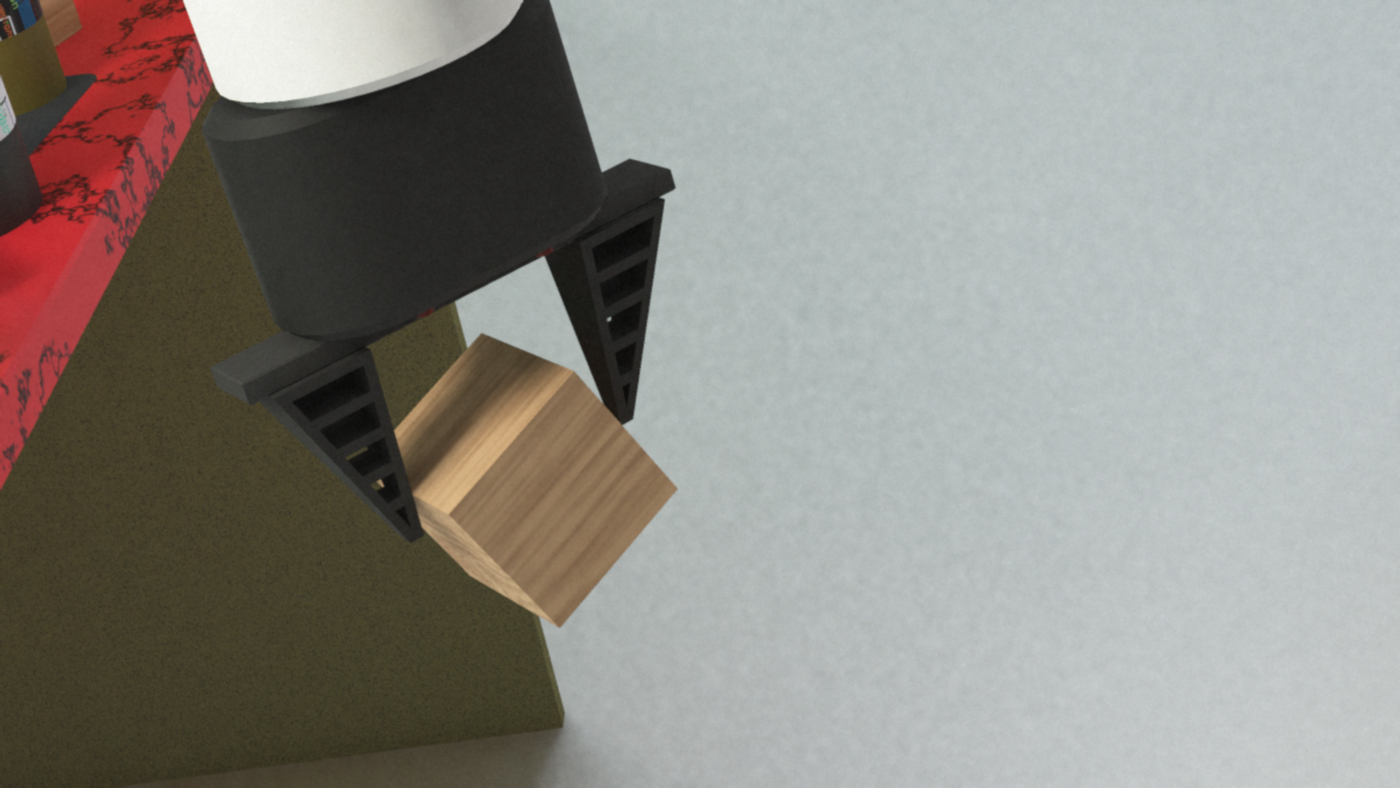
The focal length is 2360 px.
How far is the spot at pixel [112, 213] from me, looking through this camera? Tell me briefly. 1.1 meters, roughly.
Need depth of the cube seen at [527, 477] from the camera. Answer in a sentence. It's 0.6 meters away.
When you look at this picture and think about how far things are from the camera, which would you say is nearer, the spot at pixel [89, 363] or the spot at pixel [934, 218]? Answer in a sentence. The spot at pixel [89, 363] is in front.
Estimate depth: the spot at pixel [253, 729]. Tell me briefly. About 2.0 meters from the camera.
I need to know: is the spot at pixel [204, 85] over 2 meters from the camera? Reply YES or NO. NO
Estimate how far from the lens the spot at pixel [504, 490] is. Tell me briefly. 0.6 meters.
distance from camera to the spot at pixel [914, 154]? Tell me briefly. Around 2.8 meters.
